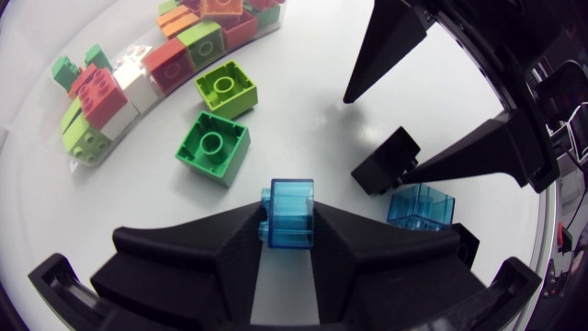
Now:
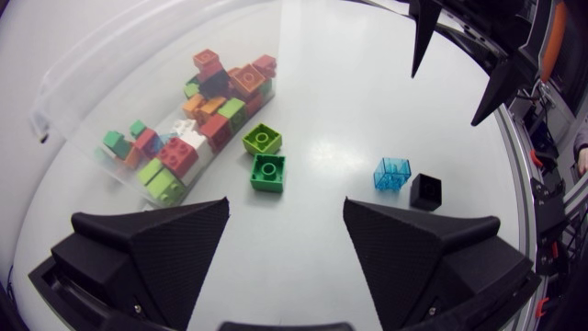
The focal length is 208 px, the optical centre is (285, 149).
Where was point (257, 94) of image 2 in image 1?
[249, 19]
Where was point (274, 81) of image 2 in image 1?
[283, 7]
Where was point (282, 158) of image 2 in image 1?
[240, 128]
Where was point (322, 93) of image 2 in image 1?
[351, 43]
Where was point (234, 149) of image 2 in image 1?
[190, 94]
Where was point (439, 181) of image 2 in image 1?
[478, 245]
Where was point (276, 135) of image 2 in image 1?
[247, 85]
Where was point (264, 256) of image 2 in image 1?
hidden
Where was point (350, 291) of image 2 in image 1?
out of view
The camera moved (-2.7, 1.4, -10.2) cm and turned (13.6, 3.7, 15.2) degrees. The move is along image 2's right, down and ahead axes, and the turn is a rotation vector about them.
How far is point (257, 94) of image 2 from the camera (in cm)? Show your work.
Match in image 1: (249, 19)
Lens distortion: too large to triangulate
Depth by eye ≈ 26.2 cm
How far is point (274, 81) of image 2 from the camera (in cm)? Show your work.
Match in image 1: (283, 7)
Lens distortion: too large to triangulate
Depth by eye ≈ 28.4 cm
